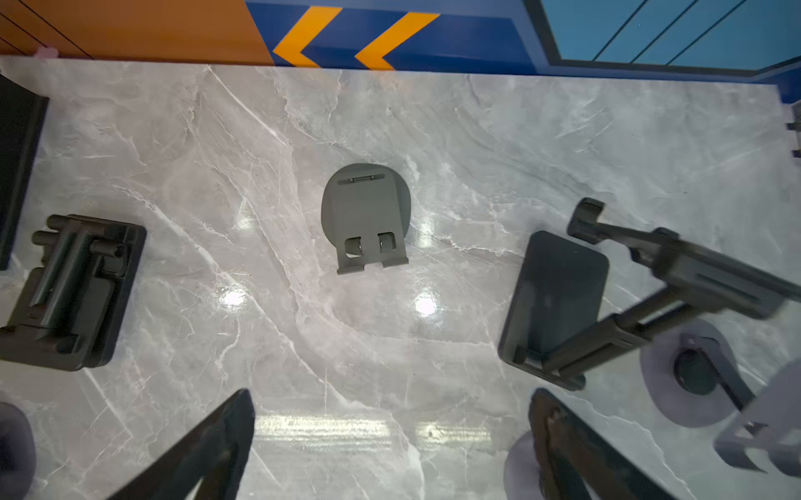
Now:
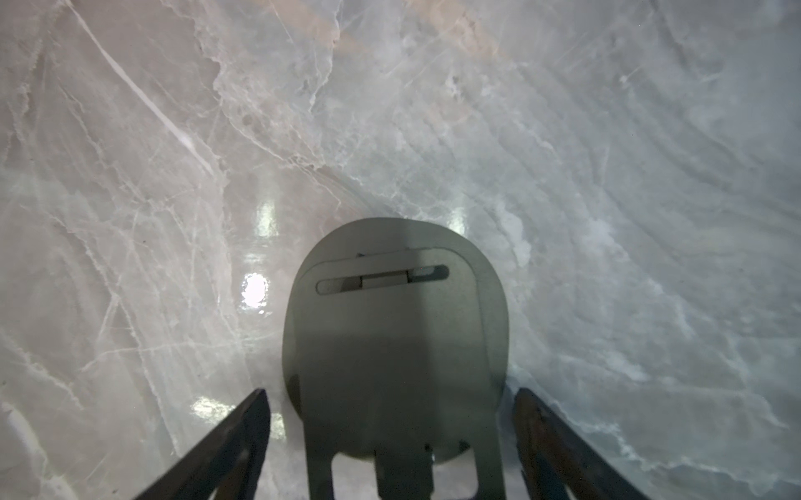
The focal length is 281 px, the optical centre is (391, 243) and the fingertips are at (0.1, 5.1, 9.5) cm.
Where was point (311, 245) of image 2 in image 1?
[331, 175]
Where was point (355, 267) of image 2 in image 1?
[351, 175]
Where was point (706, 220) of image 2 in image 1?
[484, 162]
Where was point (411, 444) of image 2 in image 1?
[373, 233]
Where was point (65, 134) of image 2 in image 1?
[213, 129]
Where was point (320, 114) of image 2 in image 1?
[333, 121]
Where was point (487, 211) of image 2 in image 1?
[403, 160]
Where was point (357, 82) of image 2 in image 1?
[348, 108]
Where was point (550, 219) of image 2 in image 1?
[427, 163]
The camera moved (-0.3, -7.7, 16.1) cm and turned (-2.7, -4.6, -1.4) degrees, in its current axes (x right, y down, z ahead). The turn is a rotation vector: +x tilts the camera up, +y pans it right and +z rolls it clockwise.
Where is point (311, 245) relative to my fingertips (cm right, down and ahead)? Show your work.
Same point in image 1: (331, 175)
Lens distortion: small, but non-square pixels can throw off triangulation
Estimated depth: about 11.4 cm
Right of the camera = (x - centre x) * depth / focal length = (311 - 391) * 11.4 / 281 = -3.2 cm
Down from the camera = (y - centre y) * depth / focal length = (245 - 243) * 11.4 / 281 = 0.1 cm
Offset = (right, down, depth) - fingertips = (-3.2, 0.1, 11.4) - (0.1, 5.1, 9.5) = (-3.3, -5.0, 1.9) cm
Between the fingers? no
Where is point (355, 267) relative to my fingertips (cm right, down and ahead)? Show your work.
Same point in image 1: (351, 175)
Lens distortion: small, but non-square pixels can throw off triangulation
Estimated depth: about 9.2 cm
Right of the camera = (x - centre x) * depth / focal length = (355 - 391) * 9.2 / 281 = -1.2 cm
Down from the camera = (y - centre y) * depth / focal length = (267 - 243) * 9.2 / 281 = 0.8 cm
Offset = (right, down, depth) - fingertips = (-1.2, 0.8, 9.2) - (0.1, 5.1, 9.5) = (-1.3, -4.3, -0.3) cm
Between the fingers? no
